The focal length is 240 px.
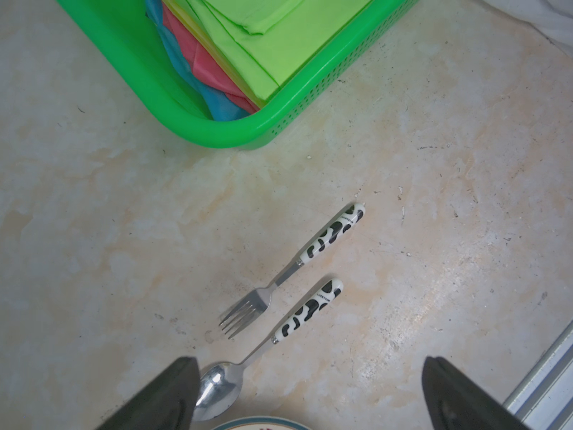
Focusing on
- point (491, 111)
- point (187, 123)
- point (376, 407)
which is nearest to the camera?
point (187, 123)

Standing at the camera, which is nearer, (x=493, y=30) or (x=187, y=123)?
(x=187, y=123)

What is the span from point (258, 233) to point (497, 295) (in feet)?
0.809

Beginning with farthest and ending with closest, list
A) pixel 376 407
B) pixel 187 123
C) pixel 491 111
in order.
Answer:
pixel 491 111 > pixel 376 407 > pixel 187 123

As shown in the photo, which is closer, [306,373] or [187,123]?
[187,123]

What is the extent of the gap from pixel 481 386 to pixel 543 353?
0.070m

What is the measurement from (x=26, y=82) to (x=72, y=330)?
10.25 inches

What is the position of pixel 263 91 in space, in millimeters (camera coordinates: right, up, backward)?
(-17, 88, -189)

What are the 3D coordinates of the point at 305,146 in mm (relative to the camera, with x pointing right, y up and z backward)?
(22, 68, -259)

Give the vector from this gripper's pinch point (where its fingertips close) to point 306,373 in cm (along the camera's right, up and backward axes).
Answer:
(1.3, -8.9, -13.2)

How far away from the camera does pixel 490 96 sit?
252 millimetres

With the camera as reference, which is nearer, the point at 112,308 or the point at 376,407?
the point at 376,407

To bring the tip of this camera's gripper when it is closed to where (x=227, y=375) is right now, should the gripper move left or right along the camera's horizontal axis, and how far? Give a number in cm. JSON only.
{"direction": "left", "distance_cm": 6.1}

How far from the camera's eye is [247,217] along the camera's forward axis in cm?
25.3

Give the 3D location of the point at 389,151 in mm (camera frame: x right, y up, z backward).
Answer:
(110, 63, -251)

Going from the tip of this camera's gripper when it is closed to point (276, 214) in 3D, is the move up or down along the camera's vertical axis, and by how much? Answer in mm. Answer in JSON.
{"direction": "up", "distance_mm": 54}

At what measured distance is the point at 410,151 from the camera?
0.250 m

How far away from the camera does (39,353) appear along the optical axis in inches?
9.83

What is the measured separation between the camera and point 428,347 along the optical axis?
221mm

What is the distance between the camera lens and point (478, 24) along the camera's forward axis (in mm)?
264

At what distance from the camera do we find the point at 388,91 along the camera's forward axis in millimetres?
260

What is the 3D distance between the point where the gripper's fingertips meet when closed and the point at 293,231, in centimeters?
15.8

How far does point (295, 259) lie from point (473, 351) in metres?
0.192

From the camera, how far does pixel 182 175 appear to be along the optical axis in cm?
26.5

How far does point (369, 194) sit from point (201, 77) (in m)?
0.190

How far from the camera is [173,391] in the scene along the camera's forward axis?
0.076 metres

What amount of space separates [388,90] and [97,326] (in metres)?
0.380
